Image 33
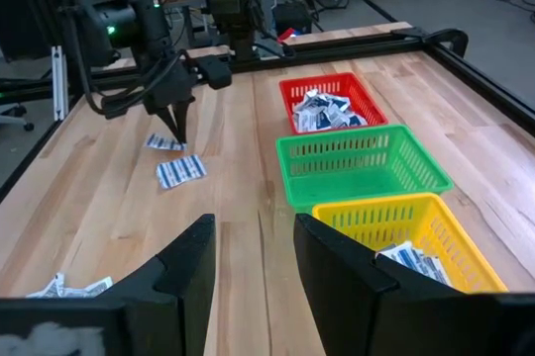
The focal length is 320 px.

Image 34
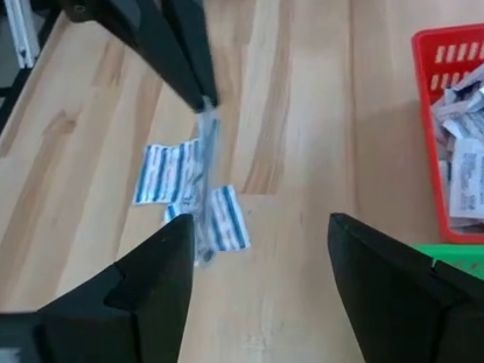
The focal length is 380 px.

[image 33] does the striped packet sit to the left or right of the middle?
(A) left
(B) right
A
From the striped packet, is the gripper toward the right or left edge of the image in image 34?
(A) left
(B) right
B
